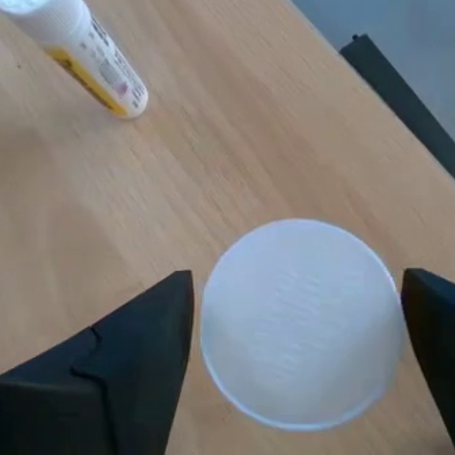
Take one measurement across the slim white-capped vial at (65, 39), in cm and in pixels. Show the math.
Physical size ~ 1.7 cm
Endpoints: (51, 56), (90, 13)
Size in pixels = sqrt((90 - 51)**2 + (56 - 13)**2) = 58 px
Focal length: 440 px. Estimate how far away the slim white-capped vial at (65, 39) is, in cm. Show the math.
Distance from the camera = focal length * physical size / size in pixels = 440 * 1.7 / 58 = 12.9 cm
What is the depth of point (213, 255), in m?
0.163
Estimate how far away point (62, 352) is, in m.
0.065
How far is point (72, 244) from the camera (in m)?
0.167
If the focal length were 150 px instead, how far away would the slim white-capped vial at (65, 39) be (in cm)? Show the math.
Distance from the camera = focal length * physical size / size in pixels = 150 * 1.7 / 58 = 4.4 cm
